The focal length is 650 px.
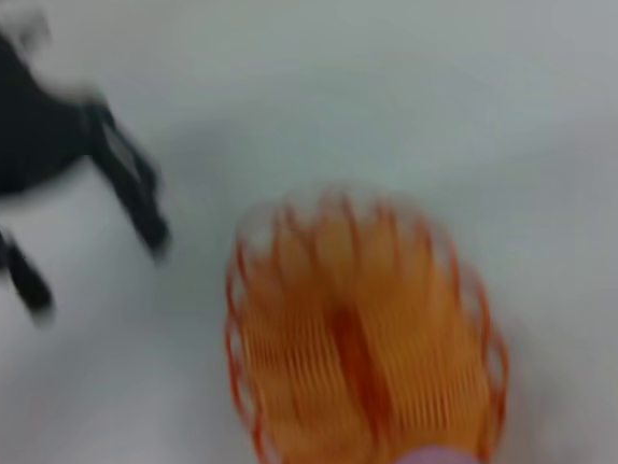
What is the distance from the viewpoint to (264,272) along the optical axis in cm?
35.8

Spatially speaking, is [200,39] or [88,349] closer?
[88,349]

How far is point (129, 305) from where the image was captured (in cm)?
38.7

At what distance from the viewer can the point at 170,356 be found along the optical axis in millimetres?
360

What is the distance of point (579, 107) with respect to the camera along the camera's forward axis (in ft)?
1.352

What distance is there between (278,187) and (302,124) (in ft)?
0.194

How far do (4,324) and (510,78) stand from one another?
0.358 metres

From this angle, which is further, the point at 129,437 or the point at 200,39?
the point at 200,39

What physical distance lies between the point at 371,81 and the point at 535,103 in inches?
4.41

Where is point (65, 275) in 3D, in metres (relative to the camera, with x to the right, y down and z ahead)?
(-0.154, 0.027, 0.412)

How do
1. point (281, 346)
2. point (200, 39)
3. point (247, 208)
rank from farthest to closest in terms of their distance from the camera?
point (200, 39)
point (247, 208)
point (281, 346)

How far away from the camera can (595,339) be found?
0.319m

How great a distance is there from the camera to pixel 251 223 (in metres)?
0.404

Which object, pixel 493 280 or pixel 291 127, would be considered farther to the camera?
pixel 291 127

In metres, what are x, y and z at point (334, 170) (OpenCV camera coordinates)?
(0.016, -0.039, 0.419)

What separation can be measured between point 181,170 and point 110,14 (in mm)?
226

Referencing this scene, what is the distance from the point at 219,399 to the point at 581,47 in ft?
1.079

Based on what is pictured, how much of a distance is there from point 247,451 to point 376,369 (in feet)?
0.248

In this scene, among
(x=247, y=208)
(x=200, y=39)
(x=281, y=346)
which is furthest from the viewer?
(x=200, y=39)

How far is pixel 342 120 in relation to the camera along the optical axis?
0.447m

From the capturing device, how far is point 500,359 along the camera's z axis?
320 millimetres

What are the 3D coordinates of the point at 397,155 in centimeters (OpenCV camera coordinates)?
(5.7, -4.9, 41.7)

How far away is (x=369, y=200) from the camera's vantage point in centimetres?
39.6
